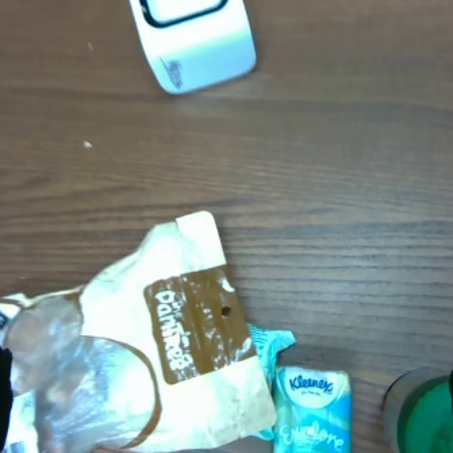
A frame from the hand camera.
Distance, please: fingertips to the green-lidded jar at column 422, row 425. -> ~18.2 centimetres.
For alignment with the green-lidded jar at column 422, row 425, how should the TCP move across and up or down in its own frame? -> 9.4 centimetres to the right and 12.7 centimetres down.
